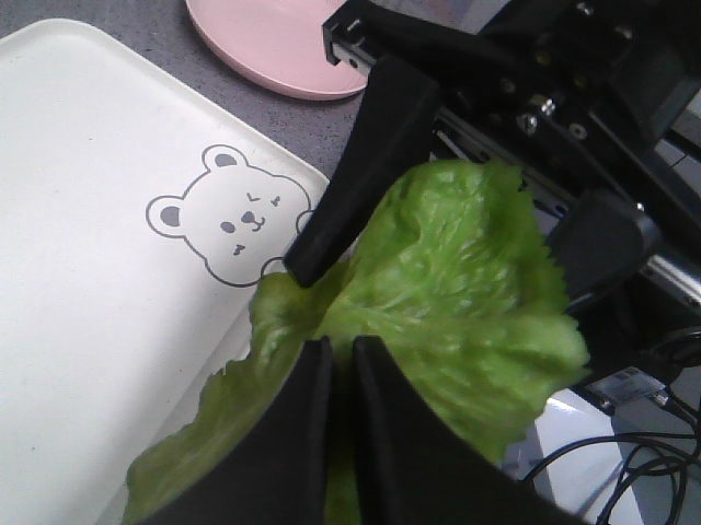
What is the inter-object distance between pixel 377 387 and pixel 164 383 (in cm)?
23.5

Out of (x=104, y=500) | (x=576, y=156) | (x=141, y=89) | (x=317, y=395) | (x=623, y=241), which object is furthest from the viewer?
(x=141, y=89)

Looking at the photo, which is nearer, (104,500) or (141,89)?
(104,500)

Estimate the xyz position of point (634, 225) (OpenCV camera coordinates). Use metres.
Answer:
(0.075, -0.004, 0.136)

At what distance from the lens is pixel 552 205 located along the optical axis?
0.560 feet

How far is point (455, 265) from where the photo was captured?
142mm

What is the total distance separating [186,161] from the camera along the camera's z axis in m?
0.394

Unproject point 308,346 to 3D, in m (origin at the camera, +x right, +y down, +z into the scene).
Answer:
(-0.005, 0.021, 0.110)

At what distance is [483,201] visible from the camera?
14.9cm

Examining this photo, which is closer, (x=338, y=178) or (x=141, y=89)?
(x=338, y=178)

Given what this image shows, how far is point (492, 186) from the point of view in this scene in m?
0.150

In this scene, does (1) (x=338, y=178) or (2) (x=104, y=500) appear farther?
(2) (x=104, y=500)

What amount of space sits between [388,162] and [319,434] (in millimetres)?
94

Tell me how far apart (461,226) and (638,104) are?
0.058 meters

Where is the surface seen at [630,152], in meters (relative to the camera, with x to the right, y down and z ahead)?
(0.079, -0.024, 0.146)

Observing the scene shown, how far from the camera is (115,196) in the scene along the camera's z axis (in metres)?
0.355

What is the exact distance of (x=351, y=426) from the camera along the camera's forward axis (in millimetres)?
109

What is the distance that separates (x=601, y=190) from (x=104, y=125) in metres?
0.342

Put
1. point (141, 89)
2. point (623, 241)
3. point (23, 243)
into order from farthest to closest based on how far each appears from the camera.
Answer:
point (141, 89) > point (23, 243) > point (623, 241)

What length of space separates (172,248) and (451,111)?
22.7cm

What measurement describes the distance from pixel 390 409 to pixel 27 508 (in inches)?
9.25

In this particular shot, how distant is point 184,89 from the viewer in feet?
1.375

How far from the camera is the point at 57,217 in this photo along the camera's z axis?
331 mm
